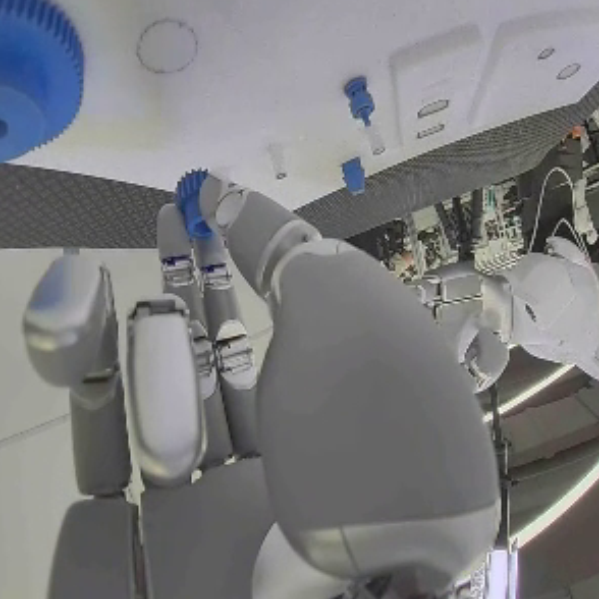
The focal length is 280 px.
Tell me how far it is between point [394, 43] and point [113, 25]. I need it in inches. 5.0 inches
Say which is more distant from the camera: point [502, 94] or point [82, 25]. point [502, 94]
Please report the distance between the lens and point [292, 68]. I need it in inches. 4.7 inches
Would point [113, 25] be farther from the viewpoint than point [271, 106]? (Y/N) N
